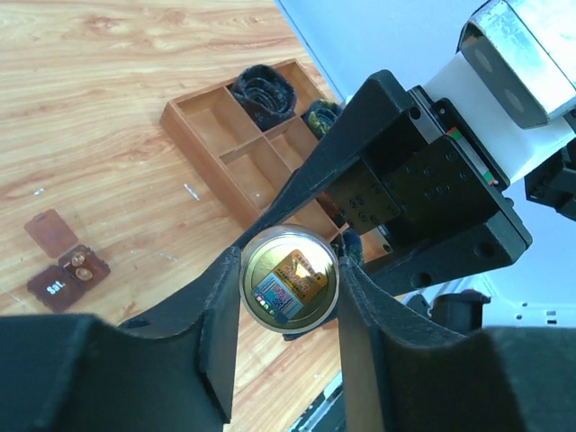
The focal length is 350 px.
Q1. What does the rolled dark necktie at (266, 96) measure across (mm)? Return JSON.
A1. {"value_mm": 89}

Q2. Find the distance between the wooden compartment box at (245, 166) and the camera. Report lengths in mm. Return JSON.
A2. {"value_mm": 494}

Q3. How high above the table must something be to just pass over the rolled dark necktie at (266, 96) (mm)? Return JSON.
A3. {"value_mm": 78}

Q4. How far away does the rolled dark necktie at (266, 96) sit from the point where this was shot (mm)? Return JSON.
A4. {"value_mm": 507}

